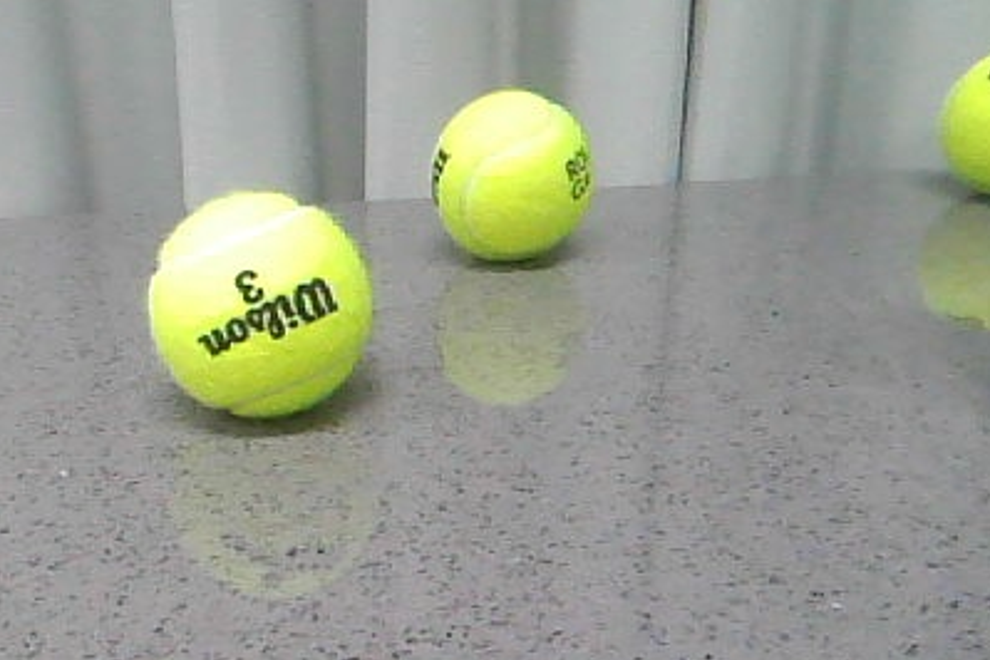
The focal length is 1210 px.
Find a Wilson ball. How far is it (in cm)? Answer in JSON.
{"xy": [261, 301], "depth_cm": 33.9}
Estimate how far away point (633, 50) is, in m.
0.60
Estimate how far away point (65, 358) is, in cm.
43.5
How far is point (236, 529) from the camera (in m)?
0.31
